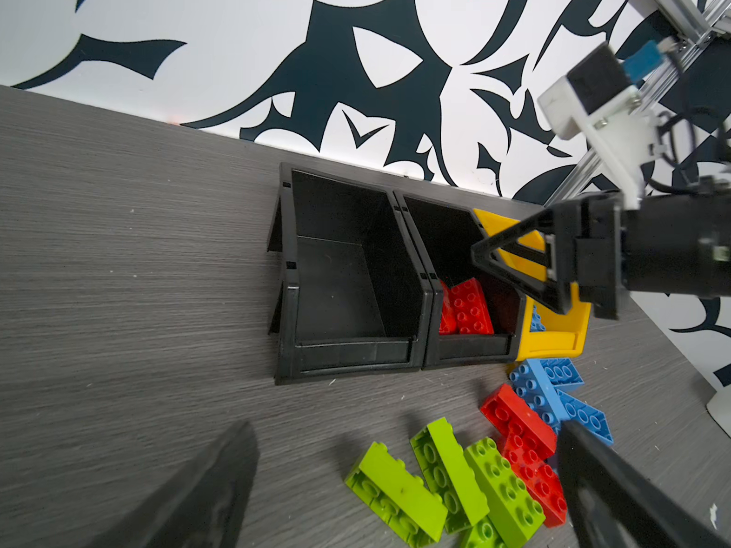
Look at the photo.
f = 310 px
### A person stands in front of the camera, facing it. Which of their hands, right or left, is nearer to the bright yellow plastic bin at pixel x=560, y=341? Return JSON.
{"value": "left"}

### Suppose someone nudged the blue studded rectangular plastic brick at pixel x=597, y=420 closer to the gripper. In the camera's view, would it shift left or right? Return JSON.
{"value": "left"}

### With the camera turning rightward, would whatever is at the centre of the current view leave the shot later or earlier than the bright yellow plastic bin at pixel x=560, y=341? Return JSON.
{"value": "earlier"}

### With col = 1 - int(2 * x / width), which index would the blue studded rectangular plastic brick at pixel x=597, y=420 get, column 0 or column 1? Return JSON.
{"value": "column 0"}

